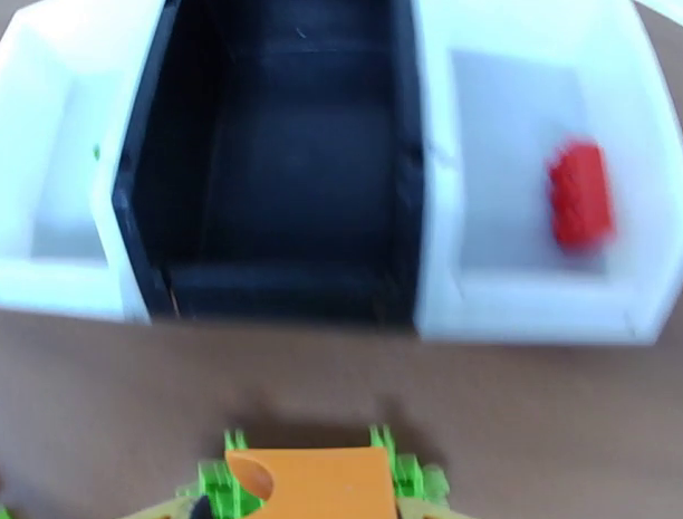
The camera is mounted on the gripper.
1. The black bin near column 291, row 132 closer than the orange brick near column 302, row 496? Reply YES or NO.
NO
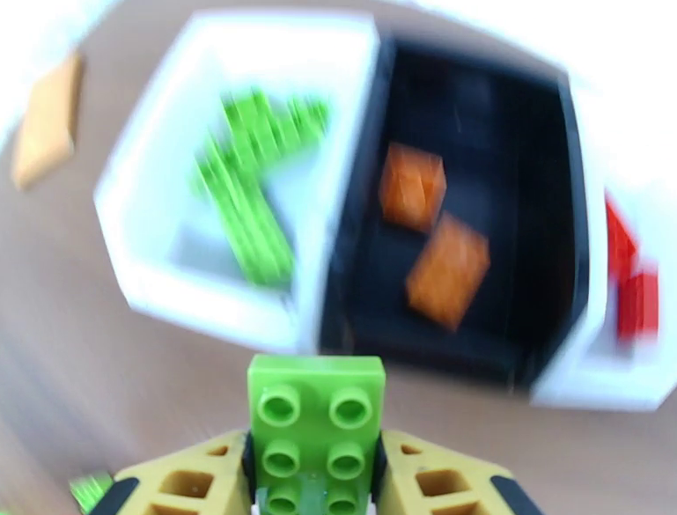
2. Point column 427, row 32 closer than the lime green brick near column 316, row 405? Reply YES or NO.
NO
